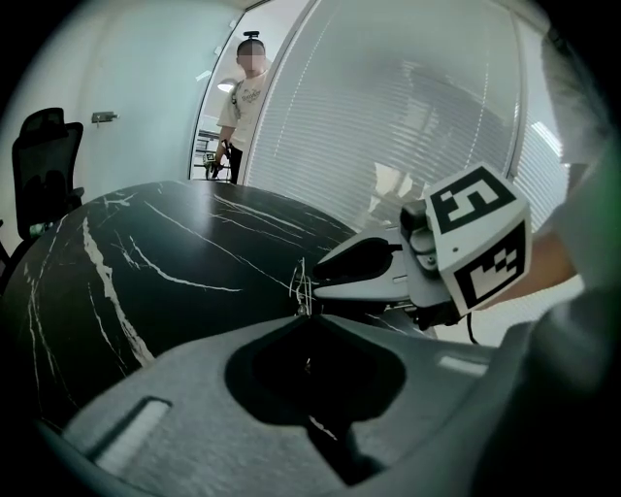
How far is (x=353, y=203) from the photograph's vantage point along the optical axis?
55.0cm

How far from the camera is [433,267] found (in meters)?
0.086

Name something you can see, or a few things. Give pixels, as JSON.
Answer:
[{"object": "wire", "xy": [299, 282]}, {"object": "doorway", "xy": [243, 106]}]

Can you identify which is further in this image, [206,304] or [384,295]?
[206,304]

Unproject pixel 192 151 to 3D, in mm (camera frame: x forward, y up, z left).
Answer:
(1088, 950, 1183)

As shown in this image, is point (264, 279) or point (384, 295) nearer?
point (384, 295)

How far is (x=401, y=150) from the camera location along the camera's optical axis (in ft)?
1.363

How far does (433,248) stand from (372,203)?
476 millimetres

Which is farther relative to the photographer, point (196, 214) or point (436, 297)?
point (196, 214)

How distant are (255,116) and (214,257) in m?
0.842

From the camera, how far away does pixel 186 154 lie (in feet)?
3.456

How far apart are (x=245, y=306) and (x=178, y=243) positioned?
15.0 centimetres

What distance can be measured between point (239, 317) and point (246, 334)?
0.252 feet

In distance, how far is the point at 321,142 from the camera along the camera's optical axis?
0.533 meters

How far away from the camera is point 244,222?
295 millimetres

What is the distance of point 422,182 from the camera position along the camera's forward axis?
41.4 cm

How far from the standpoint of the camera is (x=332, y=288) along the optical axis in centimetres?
14.1

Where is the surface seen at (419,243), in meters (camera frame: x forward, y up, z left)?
(0.103, 0.002, -0.089)
